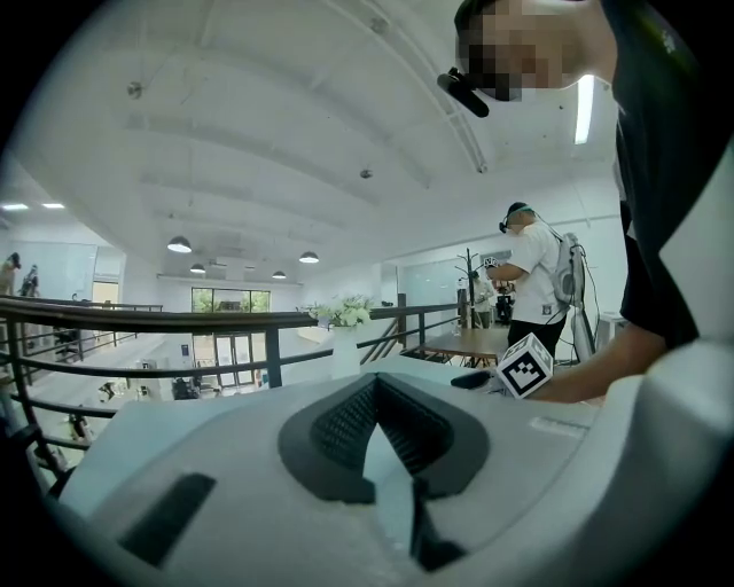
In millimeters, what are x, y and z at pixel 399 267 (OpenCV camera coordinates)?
(901, -730, 5699)

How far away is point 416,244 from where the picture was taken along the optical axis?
359.8 cm

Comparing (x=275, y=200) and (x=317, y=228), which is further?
(x=317, y=228)

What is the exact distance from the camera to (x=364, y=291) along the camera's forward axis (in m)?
4.751

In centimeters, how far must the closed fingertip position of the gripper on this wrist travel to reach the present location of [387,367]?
76.1

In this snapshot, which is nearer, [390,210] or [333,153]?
[333,153]

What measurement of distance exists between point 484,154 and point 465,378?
10.904ft

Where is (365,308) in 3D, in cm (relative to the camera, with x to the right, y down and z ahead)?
(-2.3, 6.2, 54.9)

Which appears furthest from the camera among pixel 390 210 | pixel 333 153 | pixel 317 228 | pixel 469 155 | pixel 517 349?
pixel 317 228

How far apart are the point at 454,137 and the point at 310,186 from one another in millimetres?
2859

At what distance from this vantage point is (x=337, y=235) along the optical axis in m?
5.403

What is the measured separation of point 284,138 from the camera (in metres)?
2.031

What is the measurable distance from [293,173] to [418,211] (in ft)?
8.794

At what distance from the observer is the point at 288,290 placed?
5923 mm

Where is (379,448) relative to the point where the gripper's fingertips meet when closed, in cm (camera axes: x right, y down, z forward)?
(0.5, 27.6, 17.3)

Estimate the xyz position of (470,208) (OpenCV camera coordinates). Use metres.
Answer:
(1.804, -1.502, 2.774)

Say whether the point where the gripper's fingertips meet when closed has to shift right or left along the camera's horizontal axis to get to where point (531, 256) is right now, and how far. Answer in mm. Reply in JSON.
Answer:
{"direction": "right", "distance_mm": 936}

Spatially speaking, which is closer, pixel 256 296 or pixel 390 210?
pixel 390 210

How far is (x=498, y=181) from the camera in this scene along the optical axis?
2370mm

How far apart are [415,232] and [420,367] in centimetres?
333.3

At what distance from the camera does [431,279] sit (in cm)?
504.0

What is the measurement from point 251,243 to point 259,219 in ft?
3.862

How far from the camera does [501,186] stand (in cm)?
234.1

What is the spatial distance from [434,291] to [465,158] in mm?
3517

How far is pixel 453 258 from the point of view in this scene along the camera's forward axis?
4.541 metres

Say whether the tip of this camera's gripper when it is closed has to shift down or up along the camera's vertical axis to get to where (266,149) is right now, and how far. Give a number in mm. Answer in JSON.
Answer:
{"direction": "up", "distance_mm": 2407}

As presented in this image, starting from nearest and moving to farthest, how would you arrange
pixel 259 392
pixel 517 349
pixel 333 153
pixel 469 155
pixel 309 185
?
1. pixel 517 349
2. pixel 259 392
3. pixel 469 155
4. pixel 333 153
5. pixel 309 185
